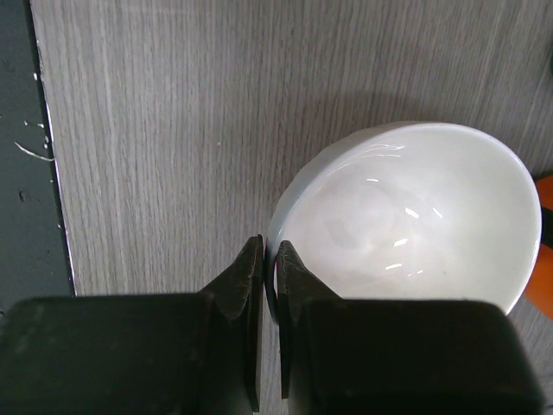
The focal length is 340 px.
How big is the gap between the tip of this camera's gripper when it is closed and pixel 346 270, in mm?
52

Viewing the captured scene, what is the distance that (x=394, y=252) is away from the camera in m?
0.178

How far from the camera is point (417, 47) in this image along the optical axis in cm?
17.1

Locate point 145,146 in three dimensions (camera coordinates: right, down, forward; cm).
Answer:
(-6.8, -3.1, 17.4)

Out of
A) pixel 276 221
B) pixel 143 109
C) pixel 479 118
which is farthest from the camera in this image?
pixel 479 118

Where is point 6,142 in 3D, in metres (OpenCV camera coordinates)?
(-0.133, -0.032, 0.164)

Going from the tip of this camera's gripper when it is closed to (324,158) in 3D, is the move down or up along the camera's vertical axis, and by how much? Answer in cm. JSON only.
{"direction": "up", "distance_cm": 3.6}

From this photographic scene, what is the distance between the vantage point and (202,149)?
178 millimetres

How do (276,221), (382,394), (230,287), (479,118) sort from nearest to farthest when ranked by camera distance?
(382,394) → (230,287) → (276,221) → (479,118)

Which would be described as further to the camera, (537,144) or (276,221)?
(537,144)

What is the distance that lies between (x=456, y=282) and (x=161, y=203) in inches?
6.18

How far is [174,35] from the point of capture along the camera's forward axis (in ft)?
0.511

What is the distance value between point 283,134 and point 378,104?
5.3 cm

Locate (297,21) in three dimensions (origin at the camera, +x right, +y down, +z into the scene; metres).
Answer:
(0.009, -0.088, 0.160)

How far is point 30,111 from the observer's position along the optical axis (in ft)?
0.526

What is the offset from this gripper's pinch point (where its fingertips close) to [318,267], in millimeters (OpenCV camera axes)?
(24, 13, 25)

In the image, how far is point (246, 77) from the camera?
16.7cm

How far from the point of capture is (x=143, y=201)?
18.5 cm

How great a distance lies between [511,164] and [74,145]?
0.645ft

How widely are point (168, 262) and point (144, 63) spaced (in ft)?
0.359

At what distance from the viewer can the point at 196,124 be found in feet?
0.566

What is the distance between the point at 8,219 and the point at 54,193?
30 millimetres

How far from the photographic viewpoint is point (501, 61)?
0.179m

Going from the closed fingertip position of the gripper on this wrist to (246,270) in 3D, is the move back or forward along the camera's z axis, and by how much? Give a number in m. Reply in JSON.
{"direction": "back", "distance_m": 0.045}

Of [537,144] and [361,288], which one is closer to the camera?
[361,288]

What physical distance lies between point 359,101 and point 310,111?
26mm

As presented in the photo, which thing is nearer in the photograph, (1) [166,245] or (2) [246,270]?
(2) [246,270]
